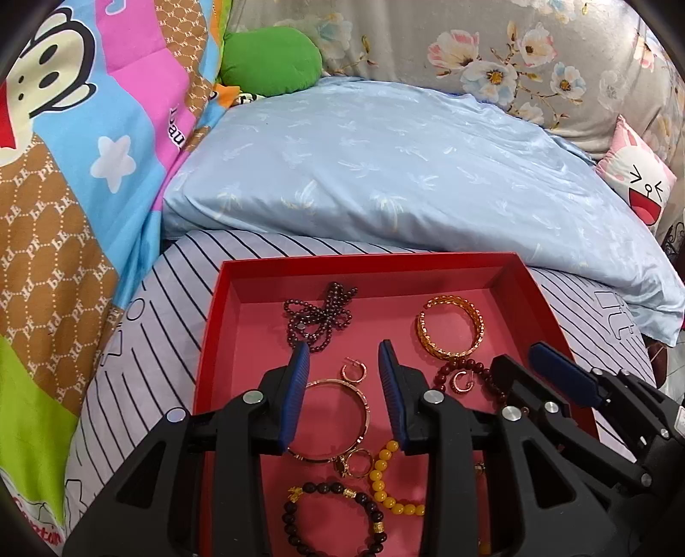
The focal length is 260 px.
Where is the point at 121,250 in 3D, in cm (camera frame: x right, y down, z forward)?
(-22.5, -2.9, 19.8)

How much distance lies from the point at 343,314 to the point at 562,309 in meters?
0.24

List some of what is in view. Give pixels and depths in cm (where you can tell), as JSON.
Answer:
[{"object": "thin rose-gold bangle", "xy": [364, 406]}, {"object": "yellow bead bracelet", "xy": [385, 484]}, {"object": "pale blue pillow", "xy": [385, 171], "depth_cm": 29.3}, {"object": "red box", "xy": [428, 259], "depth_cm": 18.9}, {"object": "gold cuff", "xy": [450, 327], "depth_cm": 19.8}, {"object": "colourful cartoon quilt", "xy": [64, 193]}]

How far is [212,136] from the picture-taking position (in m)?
0.37

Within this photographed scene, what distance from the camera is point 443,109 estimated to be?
1.960 ft

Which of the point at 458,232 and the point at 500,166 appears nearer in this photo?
the point at 458,232

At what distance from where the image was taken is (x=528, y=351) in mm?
173

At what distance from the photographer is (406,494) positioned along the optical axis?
4.62 inches

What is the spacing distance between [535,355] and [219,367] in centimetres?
19.6

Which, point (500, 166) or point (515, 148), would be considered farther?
point (515, 148)

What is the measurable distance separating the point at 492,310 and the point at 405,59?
900mm

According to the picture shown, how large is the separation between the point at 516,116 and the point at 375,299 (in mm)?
1060

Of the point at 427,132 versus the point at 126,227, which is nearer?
the point at 126,227

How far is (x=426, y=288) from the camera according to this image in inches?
8.32

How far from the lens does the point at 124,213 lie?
7.82 inches

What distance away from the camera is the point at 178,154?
291mm

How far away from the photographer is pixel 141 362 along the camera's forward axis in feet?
0.53

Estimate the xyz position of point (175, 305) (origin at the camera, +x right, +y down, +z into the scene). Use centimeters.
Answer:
(-14.9, 2.4, 20.0)
